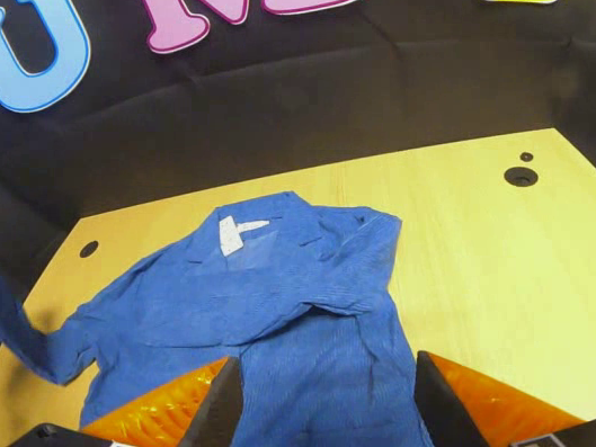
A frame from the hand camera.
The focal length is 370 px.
How far off is pixel (540,211) from whoever took this picture?
1. 16.7 in 2. 8.4 in 3. 66.3 in 4. 33.3 in
Answer: 1
nearer the camera? the yellow wooden table at pixel (576,303) or pixel (73,295)
1. the yellow wooden table at pixel (576,303) 2. pixel (73,295)
Answer: 1
how far away is the blue shirt at pixel (295,370) from the camera in this shot
1. 6.2 in 2. 13.2 in
Answer: 2
